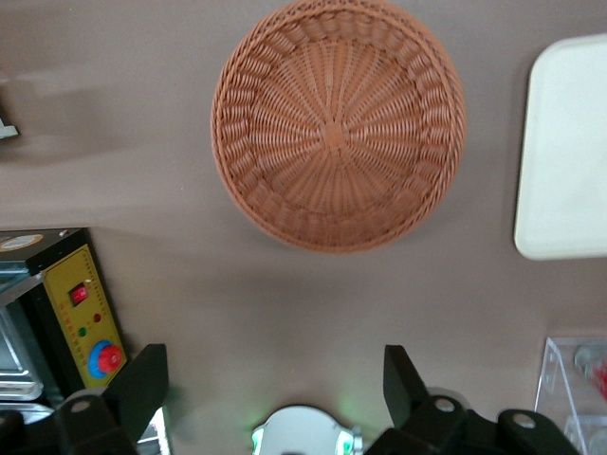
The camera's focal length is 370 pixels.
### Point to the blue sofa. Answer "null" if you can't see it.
null

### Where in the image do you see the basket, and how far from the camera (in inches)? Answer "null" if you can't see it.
(336, 123), 18.0 inches

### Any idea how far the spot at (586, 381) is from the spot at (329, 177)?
Approximately 20.1 inches.

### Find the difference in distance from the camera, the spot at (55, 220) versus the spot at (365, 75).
Approximately 5.6 inches.

